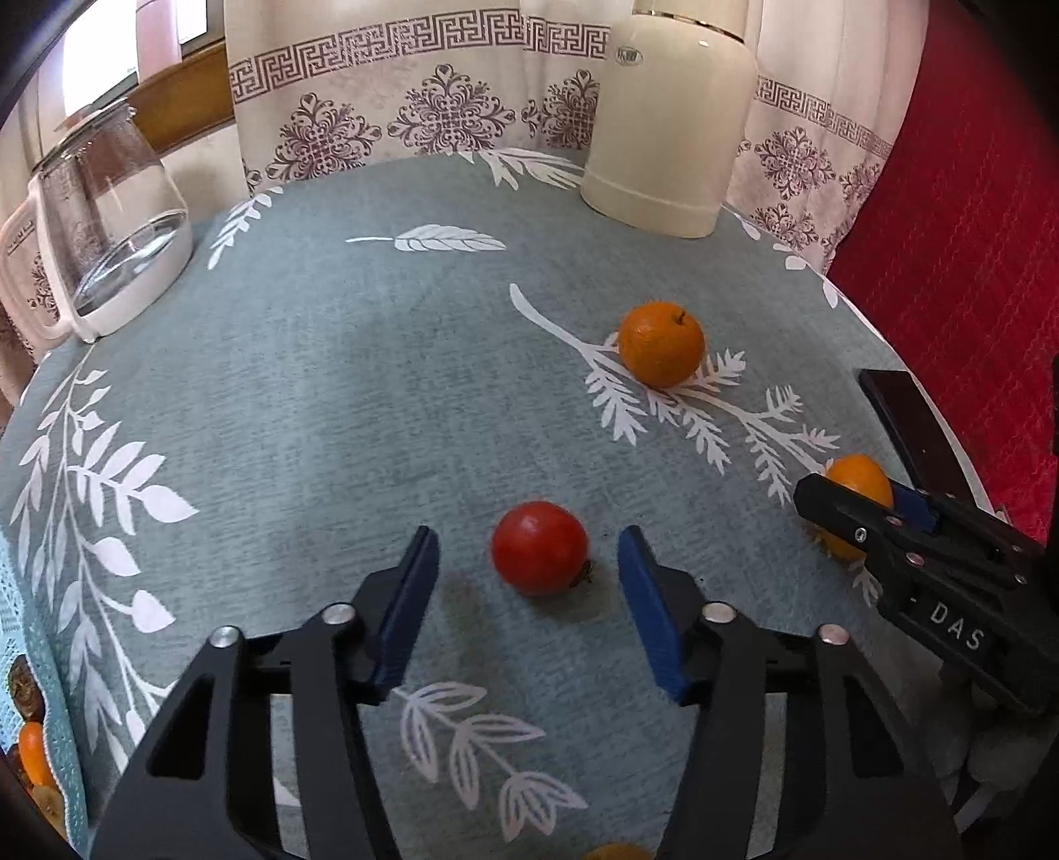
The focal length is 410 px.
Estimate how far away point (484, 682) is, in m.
0.107
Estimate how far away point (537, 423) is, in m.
0.163
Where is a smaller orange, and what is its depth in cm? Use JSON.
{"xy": [660, 339], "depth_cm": 16.1}
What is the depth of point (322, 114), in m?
0.305
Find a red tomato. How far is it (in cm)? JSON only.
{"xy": [538, 542], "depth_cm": 11.2}
